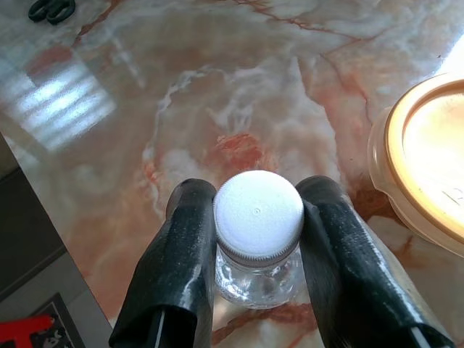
- the white cap at (258, 206) camera depth: 9 centimetres.
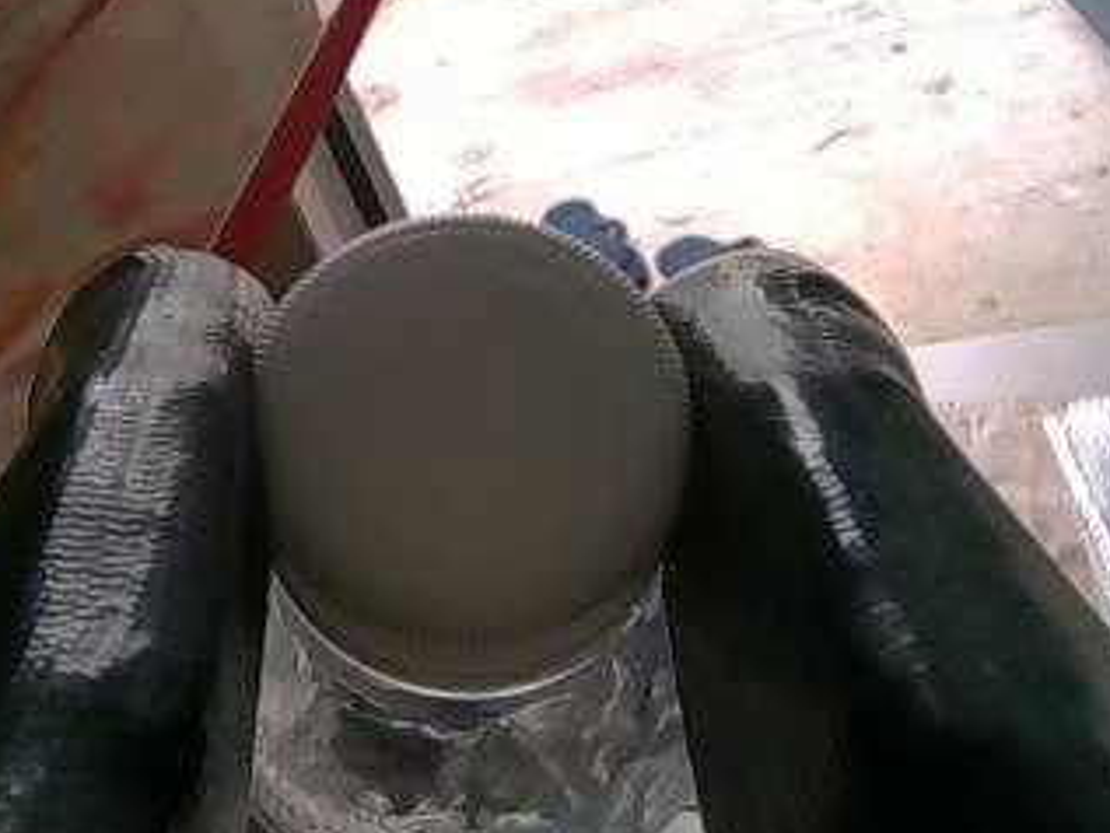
- the white cap at (474, 393) camera depth: 9 centimetres.
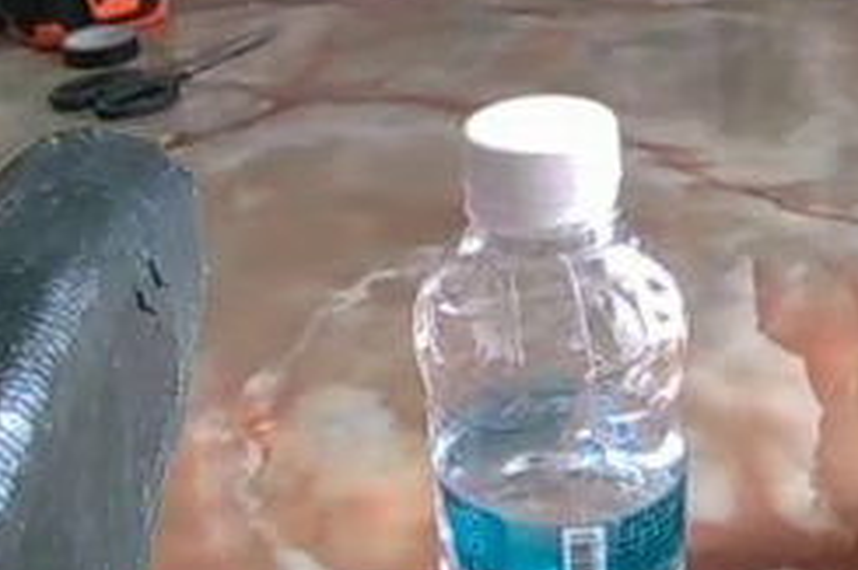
- the white cap at (541, 152) camera depth: 25 centimetres.
